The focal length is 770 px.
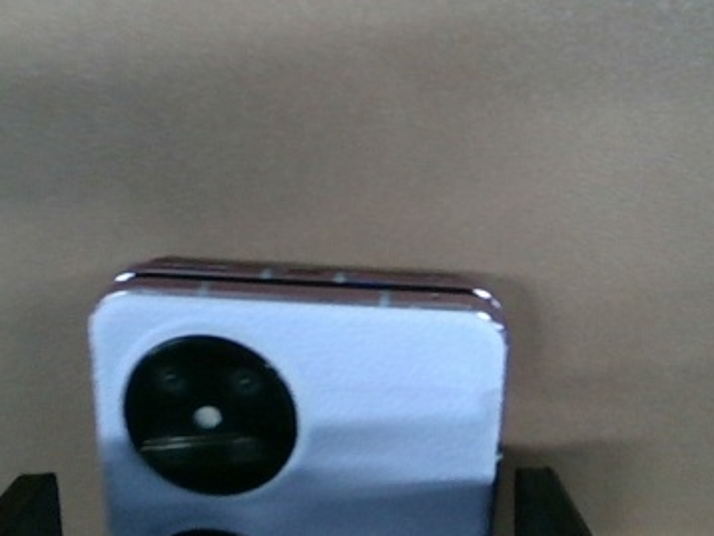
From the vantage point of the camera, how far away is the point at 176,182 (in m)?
0.141

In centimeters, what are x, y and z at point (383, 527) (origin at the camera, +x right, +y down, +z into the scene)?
(0.5, 4.6, 14.2)

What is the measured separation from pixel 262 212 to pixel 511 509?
0.076 metres

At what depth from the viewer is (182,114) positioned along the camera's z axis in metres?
0.136

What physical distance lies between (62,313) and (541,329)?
0.302 feet

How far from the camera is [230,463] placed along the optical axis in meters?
0.138

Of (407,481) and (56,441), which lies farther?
(56,441)

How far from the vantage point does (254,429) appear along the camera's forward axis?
136 millimetres

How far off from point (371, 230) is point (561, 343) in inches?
1.62

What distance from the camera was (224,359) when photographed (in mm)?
131

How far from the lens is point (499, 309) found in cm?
13.6

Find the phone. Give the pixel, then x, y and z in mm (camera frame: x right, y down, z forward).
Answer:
[298, 383], at (-10, 19, 133)

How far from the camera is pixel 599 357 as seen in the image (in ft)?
0.479

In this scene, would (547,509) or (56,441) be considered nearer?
(547,509)

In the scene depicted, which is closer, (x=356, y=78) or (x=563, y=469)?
(x=356, y=78)

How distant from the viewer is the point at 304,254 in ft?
0.470

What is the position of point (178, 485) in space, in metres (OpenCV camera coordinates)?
(-0.032, 0.039, 0.140)

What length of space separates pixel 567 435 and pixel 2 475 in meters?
0.117
